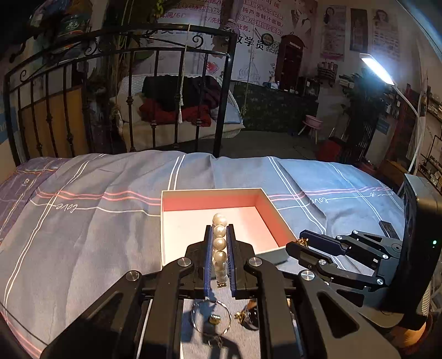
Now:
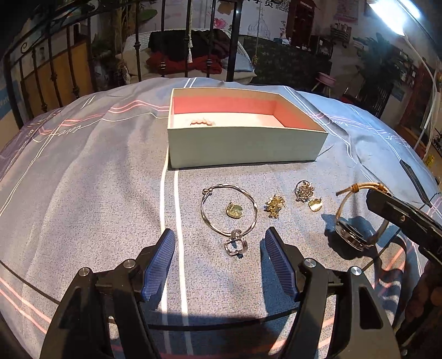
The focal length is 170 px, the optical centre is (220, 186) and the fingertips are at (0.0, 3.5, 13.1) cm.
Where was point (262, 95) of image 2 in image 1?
[245, 191]
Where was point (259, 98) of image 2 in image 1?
[242, 194]
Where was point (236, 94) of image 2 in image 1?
[222, 193]
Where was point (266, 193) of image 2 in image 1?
[239, 303]
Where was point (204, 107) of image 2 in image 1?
[192, 206]
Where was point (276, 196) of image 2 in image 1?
[246, 308]
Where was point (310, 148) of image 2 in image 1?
[281, 256]
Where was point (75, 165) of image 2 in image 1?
[83, 263]
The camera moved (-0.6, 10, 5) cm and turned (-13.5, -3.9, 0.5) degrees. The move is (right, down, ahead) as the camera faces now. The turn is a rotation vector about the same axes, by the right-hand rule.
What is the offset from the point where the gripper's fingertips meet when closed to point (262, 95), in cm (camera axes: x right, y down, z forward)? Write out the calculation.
Match in image 1: (245, 191)
Lens distortion: too large to triangulate
Estimated depth ≈ 27.7 cm
Right of the camera ≈ 7.7 cm
Down from the camera ≈ -16.8 cm
From the fingertips = (right, down, depth) - fingertips = (7.7, -16.8, 27.7) - (0.0, 3.5, 13.1) = (7.7, -20.3, 14.6) cm
Between the fingers? no
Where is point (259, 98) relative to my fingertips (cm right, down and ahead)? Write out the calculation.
Match in image 1: (242, 194)
Lens distortion: too large to triangulate
Estimated depth ≈ 28.0 cm
Right of the camera ≈ 7.1 cm
Down from the camera ≈ -16.2 cm
From the fingertips = (right, down, depth) - fingertips = (7.1, -16.2, 28.0) - (0.0, 3.5, 13.1) = (7.1, -19.7, 14.9) cm
Between the fingers? no
